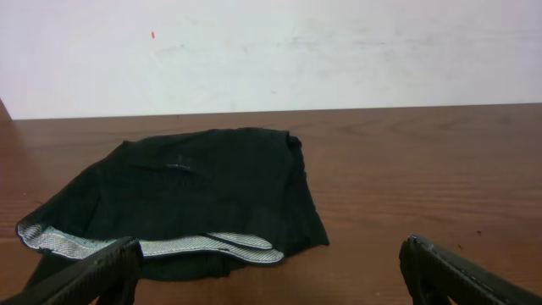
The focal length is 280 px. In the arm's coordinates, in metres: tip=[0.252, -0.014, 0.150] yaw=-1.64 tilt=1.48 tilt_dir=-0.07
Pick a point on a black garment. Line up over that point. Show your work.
Black garment: at (187, 191)
Where the gripper would land: below the picture
Gap right in the picture ≈ -0.091 m
Gap up in the picture ≈ 0.165 m
Picture right, in the arm's axes = (cos(yaw), sin(yaw)) = (cos(-1.64), sin(-1.64)) = (-0.069, -0.998)
Picture up, in the arm's axes = (-sin(yaw), cos(yaw)) = (0.998, -0.069)
Move = gap right · picture right + gap up · picture up = -0.091 · (-0.069, -0.998) + 0.165 · (0.998, -0.069) = (0.171, 0.079) m
Target = tip + move = (0.252, -0.014) + (0.171, 0.079) = (0.423, 0.065) m
Length of the move = √(0.171² + 0.079²) = 0.188 m
Lined up already (within 0.02 m)? 0.188 ≥ 0.02, so no
